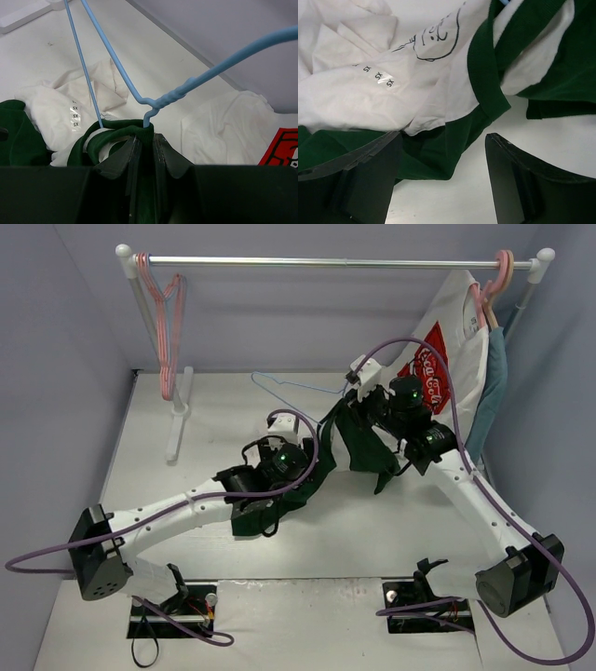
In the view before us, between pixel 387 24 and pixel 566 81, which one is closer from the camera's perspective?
pixel 566 81

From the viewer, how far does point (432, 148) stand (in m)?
0.26

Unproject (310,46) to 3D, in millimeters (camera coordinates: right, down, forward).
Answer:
(-208, -99, 305)

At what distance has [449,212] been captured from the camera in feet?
1.07

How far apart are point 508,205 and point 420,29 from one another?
33.8 centimetres

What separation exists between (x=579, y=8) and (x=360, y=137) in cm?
26.8

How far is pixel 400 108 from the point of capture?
29.4 centimetres

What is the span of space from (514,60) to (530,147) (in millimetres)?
256

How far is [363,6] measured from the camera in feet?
1.10

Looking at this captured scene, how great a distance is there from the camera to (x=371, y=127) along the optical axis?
27.7cm

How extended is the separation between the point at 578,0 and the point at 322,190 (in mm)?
178

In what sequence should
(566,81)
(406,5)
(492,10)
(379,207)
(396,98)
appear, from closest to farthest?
(379,207) < (492,10) < (566,81) < (396,98) < (406,5)

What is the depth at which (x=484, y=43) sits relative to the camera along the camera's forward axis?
16.4 cm

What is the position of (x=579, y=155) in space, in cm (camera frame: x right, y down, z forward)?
(27.5, 9.0, 40.6)

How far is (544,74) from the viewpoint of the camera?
190 millimetres

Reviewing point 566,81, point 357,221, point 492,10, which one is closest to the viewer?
point 357,221

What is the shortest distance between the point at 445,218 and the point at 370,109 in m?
0.21

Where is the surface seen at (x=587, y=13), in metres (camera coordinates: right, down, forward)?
(0.104, -0.073, 0.146)

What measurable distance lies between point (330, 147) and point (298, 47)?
0.17 m

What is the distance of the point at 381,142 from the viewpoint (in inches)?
4.51

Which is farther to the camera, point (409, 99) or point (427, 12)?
point (427, 12)

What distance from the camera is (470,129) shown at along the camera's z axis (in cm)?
21.7

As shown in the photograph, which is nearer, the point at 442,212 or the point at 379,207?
the point at 379,207
